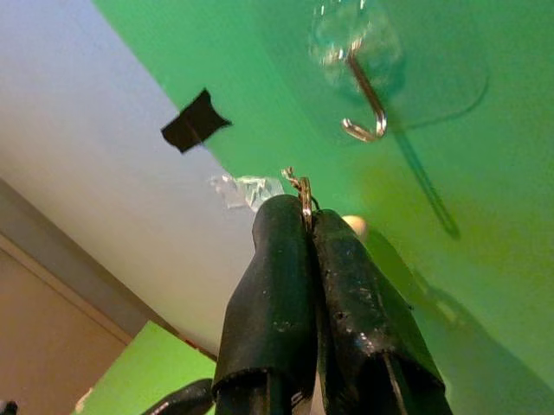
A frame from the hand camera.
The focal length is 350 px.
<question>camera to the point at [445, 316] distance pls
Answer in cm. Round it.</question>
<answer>~18 cm.</answer>
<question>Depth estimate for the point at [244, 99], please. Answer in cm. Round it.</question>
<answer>~16 cm.</answer>
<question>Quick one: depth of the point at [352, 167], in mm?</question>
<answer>~143 mm.</answer>
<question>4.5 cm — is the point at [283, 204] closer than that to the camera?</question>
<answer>No.</answer>
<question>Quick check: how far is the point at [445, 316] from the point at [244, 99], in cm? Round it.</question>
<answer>~15 cm.</answer>
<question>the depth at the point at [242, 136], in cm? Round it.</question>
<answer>~18 cm.</answer>
